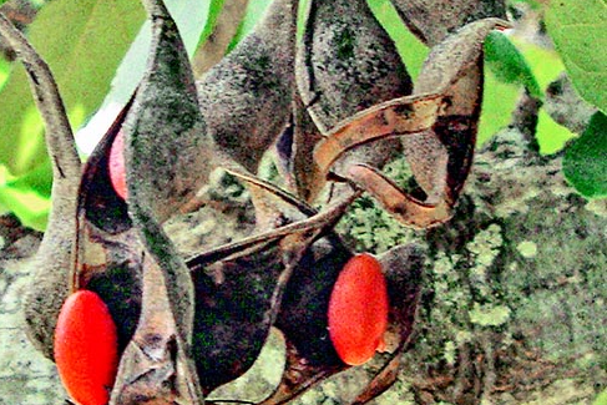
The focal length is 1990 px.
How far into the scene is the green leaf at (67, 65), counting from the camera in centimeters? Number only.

30.8

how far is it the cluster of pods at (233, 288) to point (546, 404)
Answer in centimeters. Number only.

5.7

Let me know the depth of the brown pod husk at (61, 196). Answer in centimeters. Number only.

23.9

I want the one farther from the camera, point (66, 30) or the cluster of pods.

point (66, 30)

